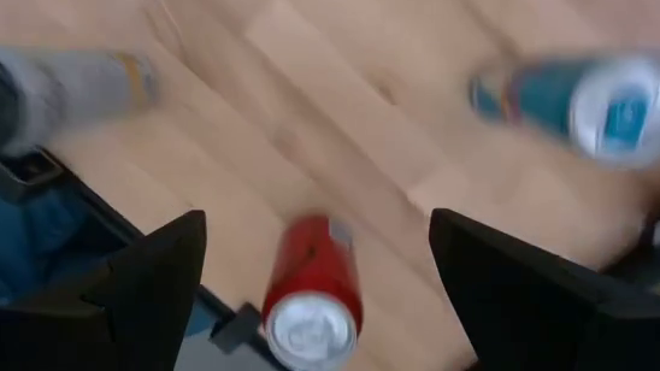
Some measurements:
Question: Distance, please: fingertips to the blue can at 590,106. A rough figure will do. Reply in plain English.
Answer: Straight-line range from the fingertips to the blue can at 590,106: 6 inches.

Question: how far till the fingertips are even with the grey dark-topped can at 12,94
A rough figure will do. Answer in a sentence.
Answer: To be level with the grey dark-topped can at 12,94, the gripper must still advance 3 inches.

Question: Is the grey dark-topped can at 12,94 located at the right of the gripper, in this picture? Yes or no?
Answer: no

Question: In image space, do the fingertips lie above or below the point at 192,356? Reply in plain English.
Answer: The fingertips appear above the point at 192,356 in the frame.

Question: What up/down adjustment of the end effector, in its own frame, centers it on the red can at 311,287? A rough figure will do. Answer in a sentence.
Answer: The gripper's vertical error to the red can at 311,287, expressed in its own frame, is 4 inches down.

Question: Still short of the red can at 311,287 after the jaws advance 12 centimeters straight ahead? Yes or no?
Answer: no

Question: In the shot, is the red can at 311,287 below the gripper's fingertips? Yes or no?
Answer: Yes.

